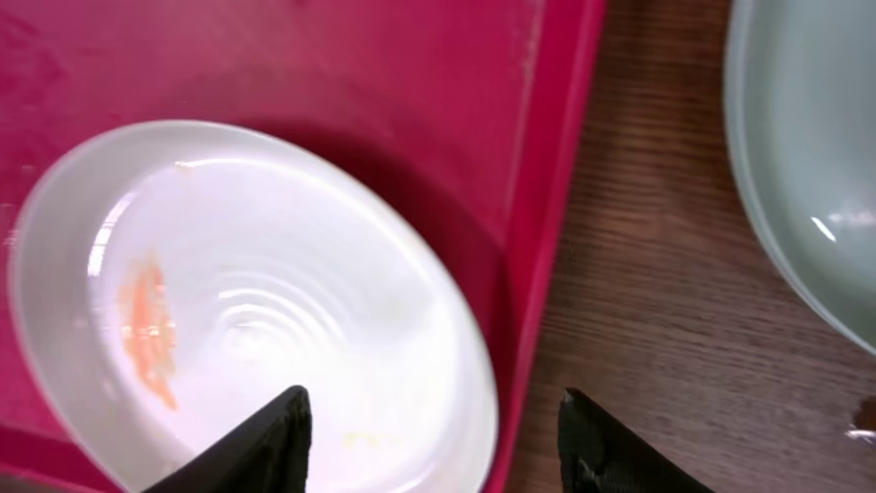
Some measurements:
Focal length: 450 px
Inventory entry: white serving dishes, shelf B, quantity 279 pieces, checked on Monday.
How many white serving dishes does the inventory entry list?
The entry lists 279 pieces.
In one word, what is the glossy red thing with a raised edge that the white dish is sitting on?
Tray
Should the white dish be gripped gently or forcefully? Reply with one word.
Gently
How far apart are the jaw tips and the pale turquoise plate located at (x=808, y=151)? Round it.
Measured at the fingertips, my distance to the pale turquoise plate located at (x=808, y=151) is 0.12 m.
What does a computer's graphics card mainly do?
It processes and renders the images shown on the screen.
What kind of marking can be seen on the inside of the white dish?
An orange smear
